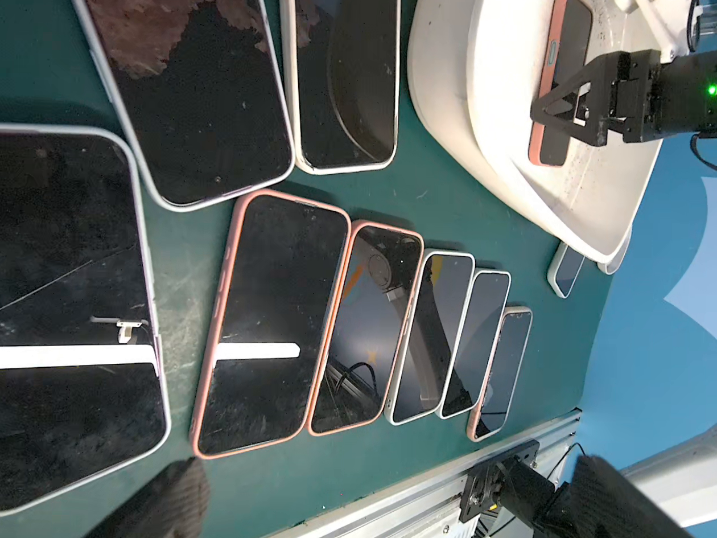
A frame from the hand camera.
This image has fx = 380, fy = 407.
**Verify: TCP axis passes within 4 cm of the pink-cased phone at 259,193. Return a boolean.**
False

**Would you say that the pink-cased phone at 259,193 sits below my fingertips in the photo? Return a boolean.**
False.

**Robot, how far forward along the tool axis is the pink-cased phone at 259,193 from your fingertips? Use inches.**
5.1 in.

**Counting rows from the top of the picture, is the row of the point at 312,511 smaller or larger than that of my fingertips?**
Larger.

